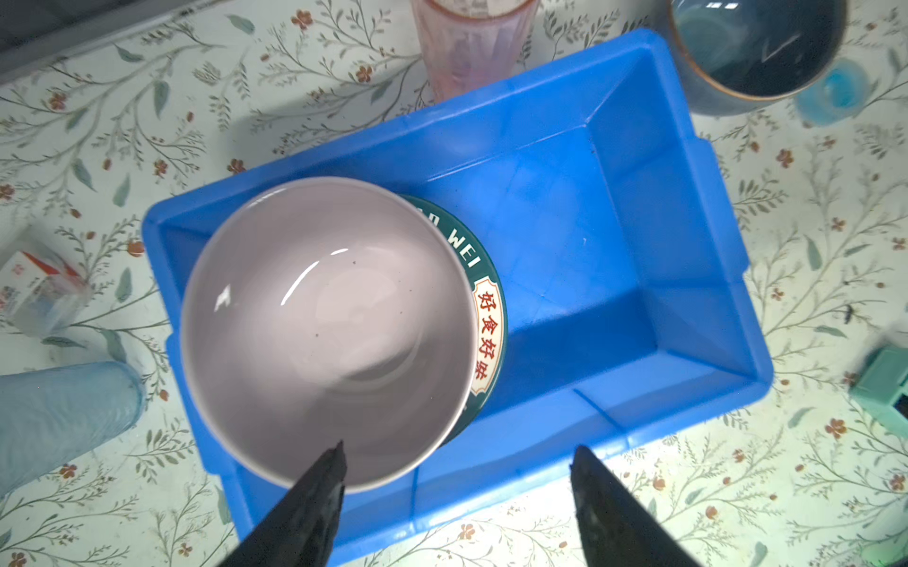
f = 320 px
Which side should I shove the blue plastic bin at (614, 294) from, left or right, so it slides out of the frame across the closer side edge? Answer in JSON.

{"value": "left"}

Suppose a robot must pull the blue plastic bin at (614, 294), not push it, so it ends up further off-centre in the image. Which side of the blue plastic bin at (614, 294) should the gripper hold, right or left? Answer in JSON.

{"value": "right"}

